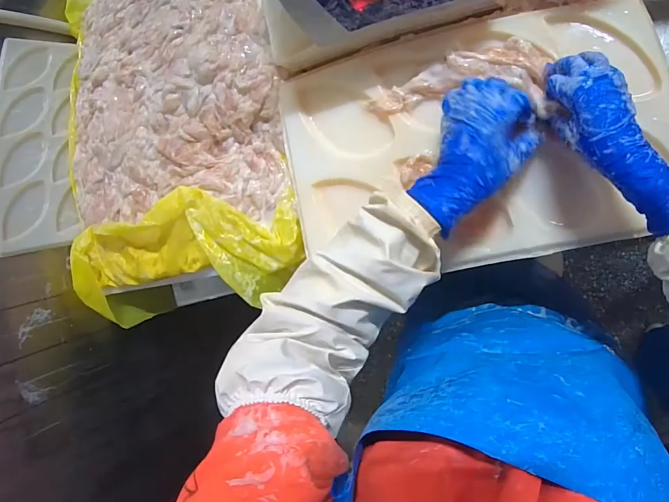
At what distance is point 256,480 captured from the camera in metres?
0.222

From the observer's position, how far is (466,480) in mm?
192

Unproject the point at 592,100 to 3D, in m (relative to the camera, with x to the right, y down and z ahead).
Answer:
(0.222, -0.141, 0.290)

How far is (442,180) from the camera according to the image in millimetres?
363

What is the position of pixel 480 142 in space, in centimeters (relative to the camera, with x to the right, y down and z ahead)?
(13.1, -10.2, 34.6)

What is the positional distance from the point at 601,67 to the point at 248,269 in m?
0.508

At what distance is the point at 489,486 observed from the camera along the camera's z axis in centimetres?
18.7

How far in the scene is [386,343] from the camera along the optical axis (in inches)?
27.65

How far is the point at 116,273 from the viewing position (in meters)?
0.730

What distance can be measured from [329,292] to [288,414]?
119 millimetres

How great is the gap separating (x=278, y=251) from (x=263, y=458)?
1.074ft

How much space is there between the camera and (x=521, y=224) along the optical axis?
41.3cm

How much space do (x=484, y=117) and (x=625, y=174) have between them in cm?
14.0

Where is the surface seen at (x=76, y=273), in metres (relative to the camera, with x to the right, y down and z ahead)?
(-0.540, 0.033, 0.720)

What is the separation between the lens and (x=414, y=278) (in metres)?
0.363

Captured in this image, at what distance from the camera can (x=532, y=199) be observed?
40.9 cm
